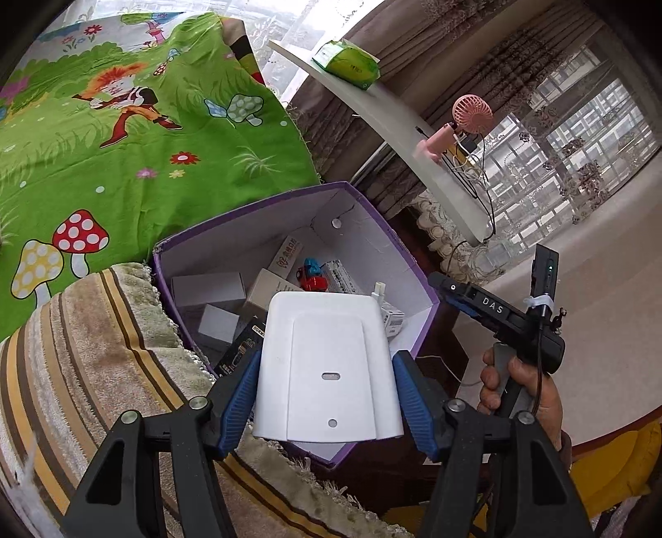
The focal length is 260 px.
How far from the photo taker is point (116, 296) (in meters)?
0.12

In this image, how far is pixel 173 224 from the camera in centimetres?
19.5

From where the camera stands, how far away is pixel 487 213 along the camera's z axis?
58.9 cm

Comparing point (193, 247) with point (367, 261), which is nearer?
point (193, 247)

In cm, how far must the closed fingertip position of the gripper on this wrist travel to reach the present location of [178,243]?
16.3

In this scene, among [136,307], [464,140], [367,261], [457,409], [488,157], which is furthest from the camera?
[488,157]

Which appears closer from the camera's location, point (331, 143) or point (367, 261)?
point (367, 261)

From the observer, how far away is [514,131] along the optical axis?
3.357 feet

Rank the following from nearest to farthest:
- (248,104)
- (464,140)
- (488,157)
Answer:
(248,104) < (464,140) < (488,157)

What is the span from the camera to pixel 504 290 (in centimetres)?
120.1

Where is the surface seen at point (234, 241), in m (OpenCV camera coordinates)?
(-0.109, -0.053, 0.287)

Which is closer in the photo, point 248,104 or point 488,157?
point 248,104

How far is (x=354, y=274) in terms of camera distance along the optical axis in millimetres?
447

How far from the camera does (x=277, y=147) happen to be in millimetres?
319

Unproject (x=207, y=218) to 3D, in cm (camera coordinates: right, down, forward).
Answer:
(-11.5, -6.5, 22.1)

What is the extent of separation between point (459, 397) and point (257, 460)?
53.77 inches

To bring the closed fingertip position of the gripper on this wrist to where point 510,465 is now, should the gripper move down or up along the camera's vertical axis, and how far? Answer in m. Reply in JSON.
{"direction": "down", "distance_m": 0.020}

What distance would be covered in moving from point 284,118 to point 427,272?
1.45m

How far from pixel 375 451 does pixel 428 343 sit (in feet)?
2.08

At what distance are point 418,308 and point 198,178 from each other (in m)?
0.36

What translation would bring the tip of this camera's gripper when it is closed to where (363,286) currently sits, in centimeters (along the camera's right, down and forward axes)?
(6.5, -3.4, 31.7)

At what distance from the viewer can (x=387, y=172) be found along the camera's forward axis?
4.351ft

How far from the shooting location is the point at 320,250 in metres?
0.44

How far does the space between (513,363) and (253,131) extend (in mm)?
424

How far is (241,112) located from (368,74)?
0.36 meters

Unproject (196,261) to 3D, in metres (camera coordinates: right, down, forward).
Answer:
(-0.141, -0.027, 0.250)

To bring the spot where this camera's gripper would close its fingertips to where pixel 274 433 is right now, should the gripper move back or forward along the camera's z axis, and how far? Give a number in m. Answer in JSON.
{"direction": "back", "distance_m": 0.047}
